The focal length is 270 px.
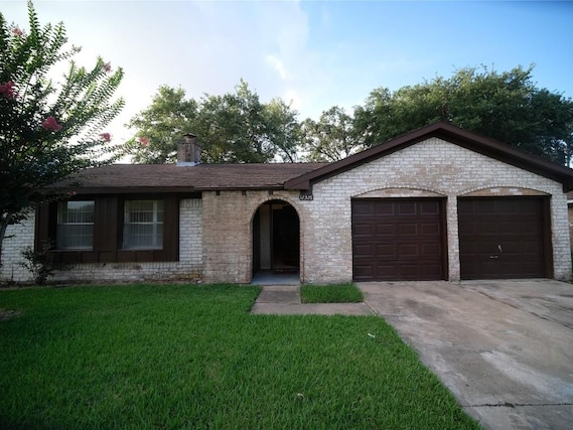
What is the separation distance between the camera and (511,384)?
108 inches

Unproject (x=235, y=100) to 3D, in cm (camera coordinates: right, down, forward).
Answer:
(-421, -957, 2249)

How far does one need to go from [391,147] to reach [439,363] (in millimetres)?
5907

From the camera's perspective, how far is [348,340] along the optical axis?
3.71 meters

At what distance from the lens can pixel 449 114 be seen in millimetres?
17946

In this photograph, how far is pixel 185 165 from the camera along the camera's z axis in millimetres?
11378

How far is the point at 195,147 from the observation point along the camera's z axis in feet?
38.2

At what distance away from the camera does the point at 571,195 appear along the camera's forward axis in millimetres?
13971

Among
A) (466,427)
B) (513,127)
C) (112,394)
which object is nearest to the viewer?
(466,427)

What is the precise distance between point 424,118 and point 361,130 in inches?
210

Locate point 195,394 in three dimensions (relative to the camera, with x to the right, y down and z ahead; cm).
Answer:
(-88, 175, 265)

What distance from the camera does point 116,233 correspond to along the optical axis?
8.12 m

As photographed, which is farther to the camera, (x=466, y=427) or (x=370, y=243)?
(x=370, y=243)

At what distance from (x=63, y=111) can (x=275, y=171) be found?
5974 mm

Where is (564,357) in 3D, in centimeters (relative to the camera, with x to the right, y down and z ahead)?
(357, 183, 324)

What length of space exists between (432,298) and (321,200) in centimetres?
369

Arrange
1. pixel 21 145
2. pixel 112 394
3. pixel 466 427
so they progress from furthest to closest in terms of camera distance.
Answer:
pixel 21 145 > pixel 112 394 > pixel 466 427

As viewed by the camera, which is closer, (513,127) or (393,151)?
(393,151)

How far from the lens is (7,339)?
4038mm

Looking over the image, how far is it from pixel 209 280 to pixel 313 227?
10.9 ft

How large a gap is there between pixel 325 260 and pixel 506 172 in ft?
19.4

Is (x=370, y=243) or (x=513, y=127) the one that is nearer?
(x=370, y=243)

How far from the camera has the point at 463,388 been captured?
2687 millimetres
